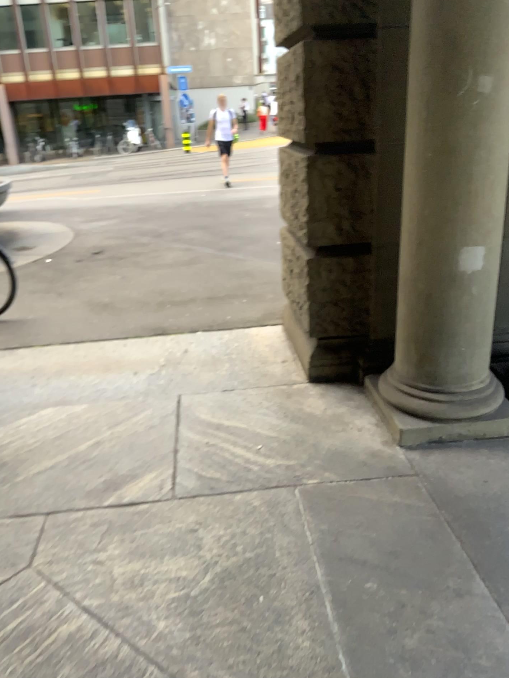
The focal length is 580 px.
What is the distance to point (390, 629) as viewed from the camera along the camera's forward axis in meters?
1.70

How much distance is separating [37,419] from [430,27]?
2.54 m

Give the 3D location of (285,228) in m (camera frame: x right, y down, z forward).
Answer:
(0.17, -0.62, 3.25)

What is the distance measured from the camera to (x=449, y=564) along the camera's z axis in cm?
192

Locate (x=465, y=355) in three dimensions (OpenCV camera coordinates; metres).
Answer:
(0.94, 0.07, 2.57)

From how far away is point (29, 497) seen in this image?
7.82ft

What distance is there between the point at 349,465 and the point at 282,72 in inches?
73.0

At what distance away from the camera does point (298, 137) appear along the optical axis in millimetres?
2930

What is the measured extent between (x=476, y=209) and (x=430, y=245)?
0.23 meters

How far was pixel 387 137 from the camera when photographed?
2.83 m

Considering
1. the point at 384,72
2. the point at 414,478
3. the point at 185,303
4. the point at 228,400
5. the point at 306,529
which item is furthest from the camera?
the point at 185,303

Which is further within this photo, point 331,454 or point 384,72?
point 384,72

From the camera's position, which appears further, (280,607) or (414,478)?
(414,478)

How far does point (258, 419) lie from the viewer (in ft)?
9.46

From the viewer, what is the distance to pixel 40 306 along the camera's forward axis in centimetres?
477

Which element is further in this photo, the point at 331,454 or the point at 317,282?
the point at 317,282

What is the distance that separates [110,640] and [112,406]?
1518mm

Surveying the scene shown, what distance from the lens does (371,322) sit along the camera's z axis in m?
3.18

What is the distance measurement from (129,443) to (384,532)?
1.26 meters

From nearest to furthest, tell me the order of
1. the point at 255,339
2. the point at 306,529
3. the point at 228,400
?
the point at 306,529, the point at 228,400, the point at 255,339

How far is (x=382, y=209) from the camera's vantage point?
2.96m

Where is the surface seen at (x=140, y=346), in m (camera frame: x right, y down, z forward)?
(-0.77, 0.05, 3.90)

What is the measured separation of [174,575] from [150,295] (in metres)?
3.24
